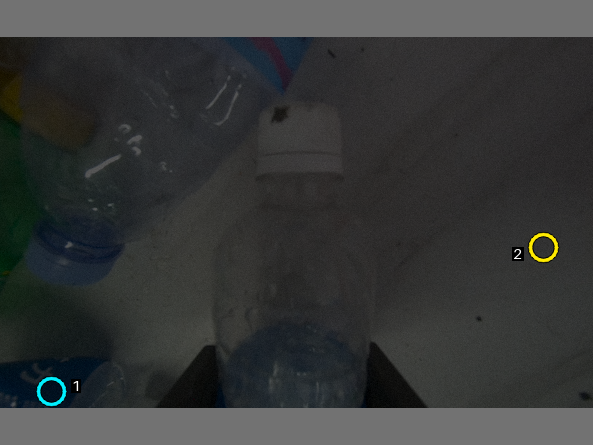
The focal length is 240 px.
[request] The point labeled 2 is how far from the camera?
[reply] 11.7 cm
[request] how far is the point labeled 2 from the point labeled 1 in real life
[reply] 23.7 cm
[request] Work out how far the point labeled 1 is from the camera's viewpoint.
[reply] 11.2 cm
